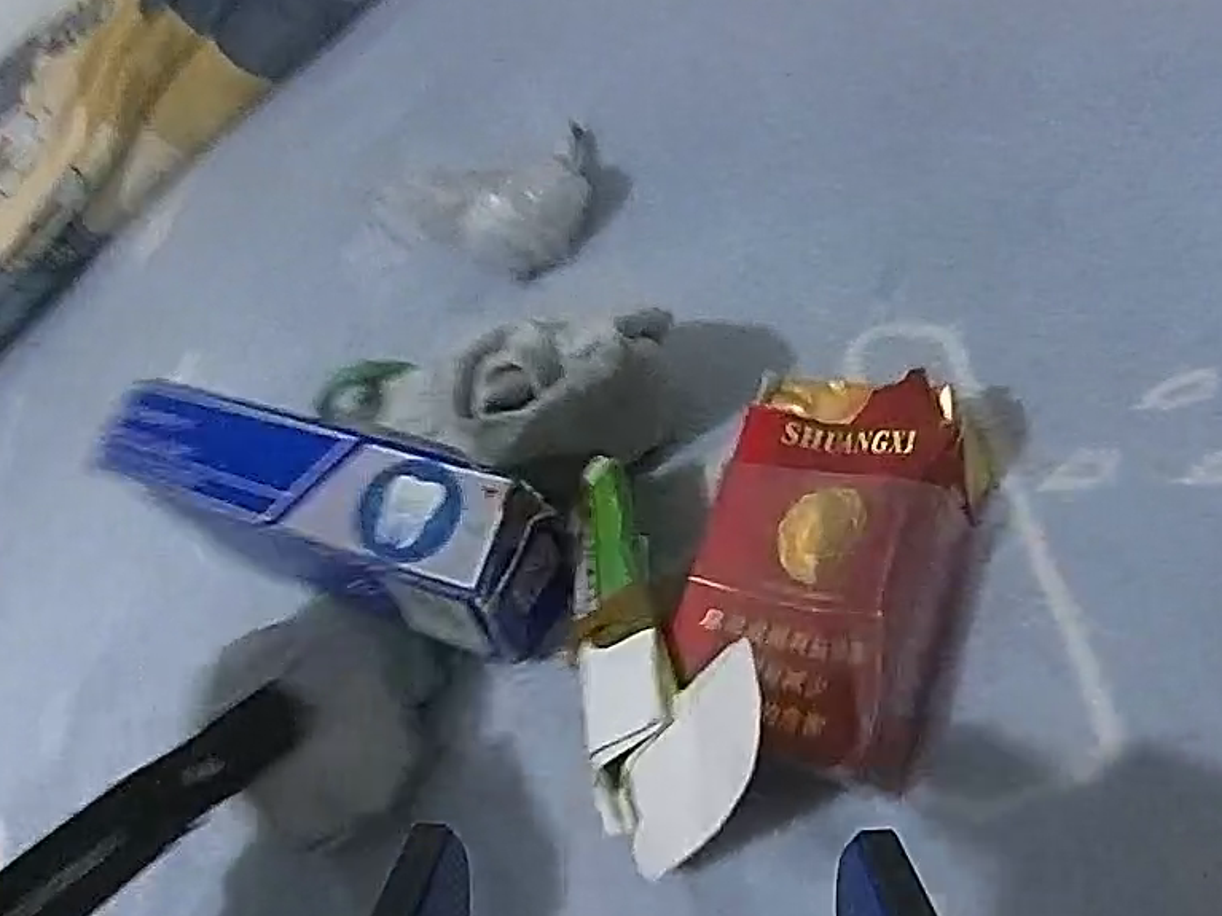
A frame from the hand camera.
open gripper how much for the red pack? Tell me briefly.
=> roughly 58 millimeters
How far does the red pack lie from the point of view of this shot? Tell me briefly.
=> Maybe 203 millimeters.
